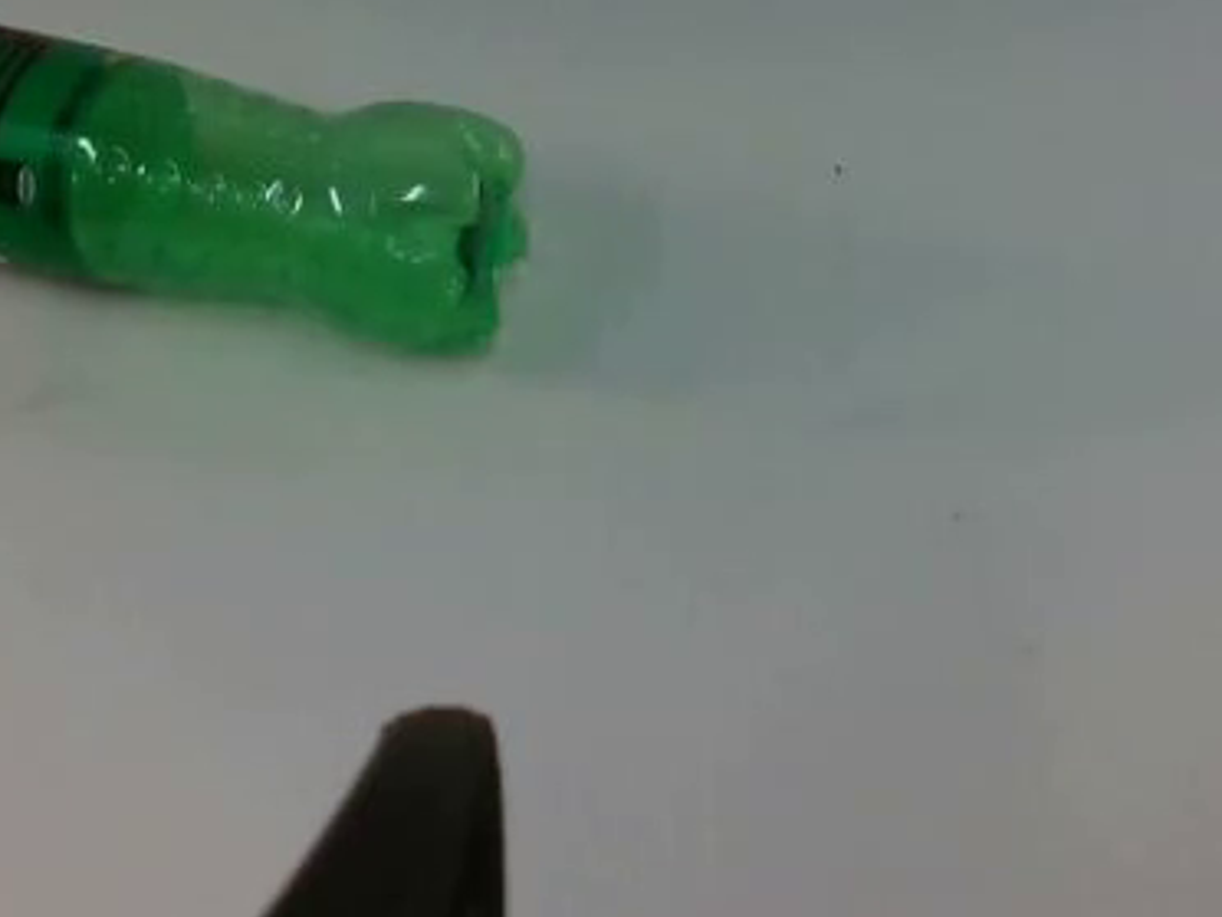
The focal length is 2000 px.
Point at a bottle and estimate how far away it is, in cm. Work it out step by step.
Location: (60, 156)
Endpoints: (46, 269), (90, 47)
Size in pixels = sqrt((90 - 46)^2 + (269 - 47)^2) = 226 px
True size ≈ 5.5 cm
Distance from the camera = focal length * true size / size in pixels = 2000 * 5.5 / 226 = 48.7 cm
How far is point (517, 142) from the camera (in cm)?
49.0
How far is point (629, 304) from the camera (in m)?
0.50
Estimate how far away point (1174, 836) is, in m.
0.40
